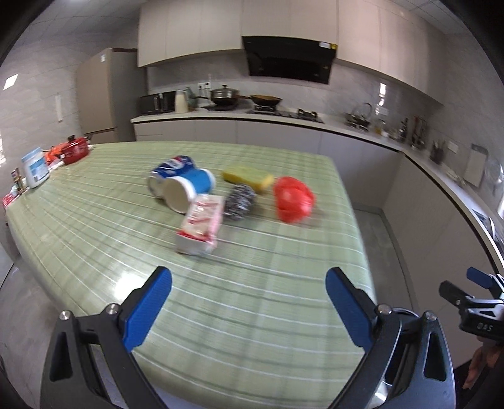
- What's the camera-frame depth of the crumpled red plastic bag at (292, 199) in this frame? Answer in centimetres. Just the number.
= 31.2
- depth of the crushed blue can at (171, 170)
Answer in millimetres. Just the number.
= 353
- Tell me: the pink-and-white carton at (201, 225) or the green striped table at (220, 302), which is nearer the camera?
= green striped table
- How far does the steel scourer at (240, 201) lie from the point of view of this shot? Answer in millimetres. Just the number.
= 306
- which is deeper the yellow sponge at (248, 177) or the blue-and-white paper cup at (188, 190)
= yellow sponge
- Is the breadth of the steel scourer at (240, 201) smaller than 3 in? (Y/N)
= Y
